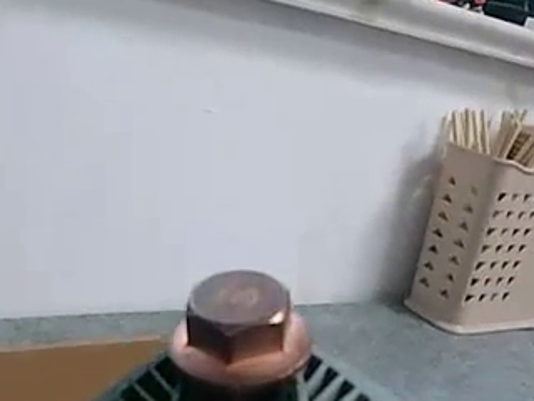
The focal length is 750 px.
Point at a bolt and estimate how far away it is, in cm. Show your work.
Location: (242, 331)
Edges: (187, 316), (289, 316)
Span in pixels = 289 − 187 = 102 px
Physical span ≈ 1.5 cm
Distance = focal length × physical span ÷ span in pixels = 750 × 1.5 ÷ 102 = 11.0 cm
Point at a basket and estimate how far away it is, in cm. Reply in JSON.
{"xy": [498, 234], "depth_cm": 66.1}
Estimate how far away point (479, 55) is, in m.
0.661
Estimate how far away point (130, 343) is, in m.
0.401
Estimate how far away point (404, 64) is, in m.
0.618
